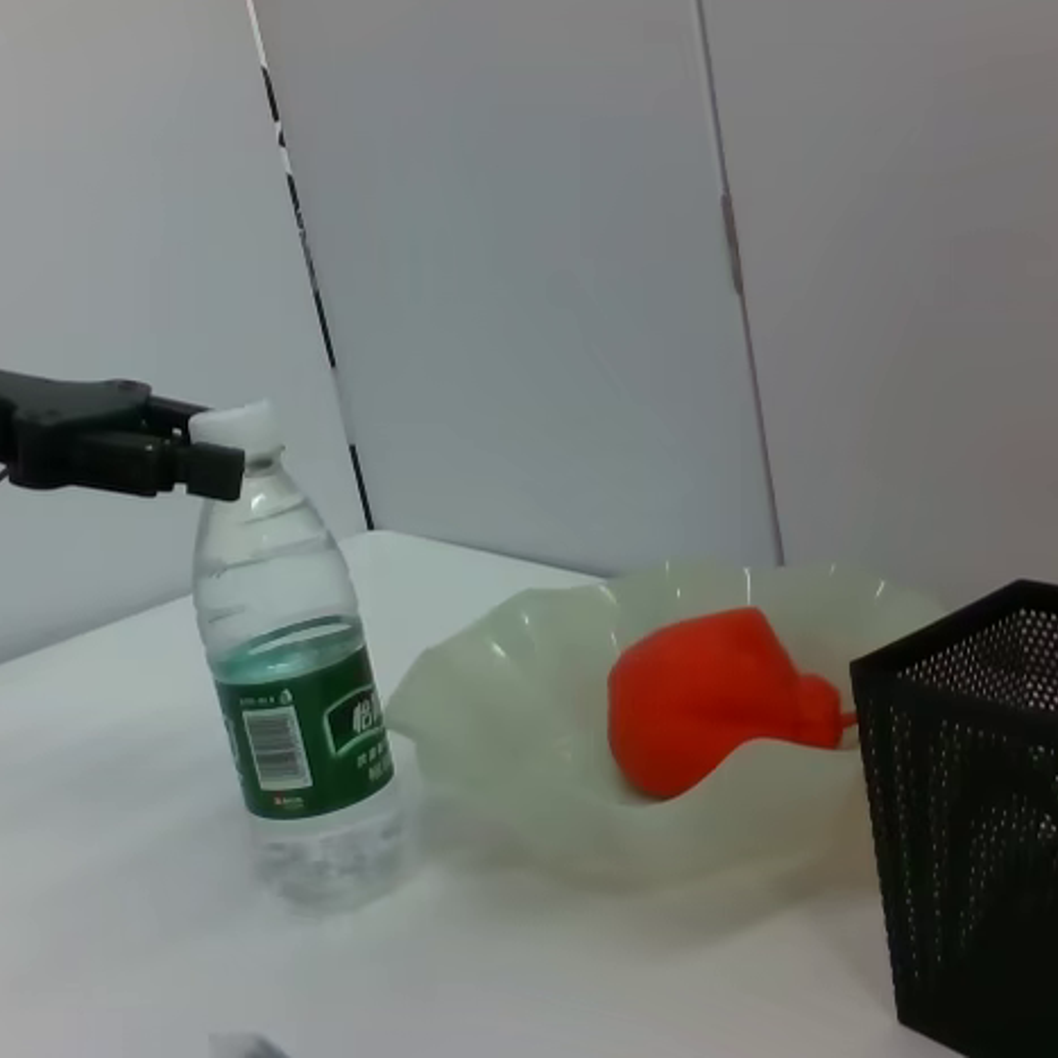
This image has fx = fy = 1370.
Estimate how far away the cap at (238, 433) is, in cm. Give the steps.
Actual size ≈ 2.8 cm
Edge pixels: (201, 441), (276, 427)
Size in pixels = sqrt((276 - 201)^2 + (441 - 427)^2) = 76 px
Distance = focal length * actual size / size in pixels = 1370 * 2.8 / 76 = 50.5 cm
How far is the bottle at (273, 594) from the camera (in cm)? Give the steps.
Actual size ≈ 18.9 cm
Edge pixels: (232, 411), (344, 906)
Size in pixels = sqrt((344 - 232)^2 + (906 - 411)^2) = 508 px
Distance = focal length * actual size / size in pixels = 1370 * 18.9 / 508 = 51.0 cm
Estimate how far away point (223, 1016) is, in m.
0.464
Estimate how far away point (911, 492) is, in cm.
60.7
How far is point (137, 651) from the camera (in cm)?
86.6
